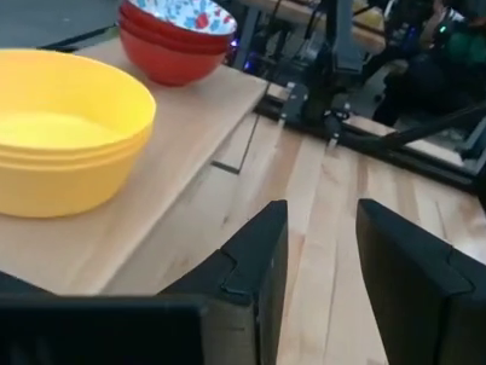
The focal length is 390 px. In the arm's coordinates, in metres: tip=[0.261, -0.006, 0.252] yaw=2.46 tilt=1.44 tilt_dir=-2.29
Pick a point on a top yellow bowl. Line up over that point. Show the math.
Top yellow bowl: pixel (30, 100)
Where the gripper would land: below the picture
Error right in the picture ≈ -0.170 m
Error up in the picture ≈ 0.156 m
Picture right, in the arm's axes = (cos(yaw), sin(yaw)) = (cos(2.46), sin(2.46)) = (-0.777, 0.630)
Picture up, in the arm's axes = (-sin(yaw), cos(yaw)) = (-0.630, -0.777)
Move = error right · picture right + error up · picture up = -0.170 · (-0.777, 0.630) + 0.156 · (-0.630, -0.777) = (0.034, -0.228) m
New position = tip + move = (0.261, -0.006) + (0.034, -0.228) = (0.295, -0.234) m
Length of the move = √(0.034² + (-0.228)²) = 0.231 m
Lined up to begin with (within 0.02 m)? 0.231 ≥ 0.02, so no
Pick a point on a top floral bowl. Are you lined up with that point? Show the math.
Top floral bowl: pixel (168, 1)
Where the gripper would land: below the picture
Error right in the picture ≈ -0.144 m
Error up in the picture ≈ 0.375 m
Picture right, in the arm's axes = (cos(yaw), sin(yaw)) = (cos(2.46), sin(2.46)) = (-0.777, 0.630)
Picture up, in the arm's axes = (-sin(yaw), cos(yaw)) = (-0.630, -0.777)
Move = error right · picture right + error up · picture up = -0.144 · (-0.777, 0.630) + 0.375 · (-0.630, -0.777) = (-0.124, -0.382) m
New position = tip + move = (0.261, -0.006) + (-0.124, -0.382) = (0.137, -0.388) m
Length of the move = √((-0.124)² + (-0.382)²) = 0.402 m
Lined up (within 0.02 m)? 0.402 ≥ 0.02, so no
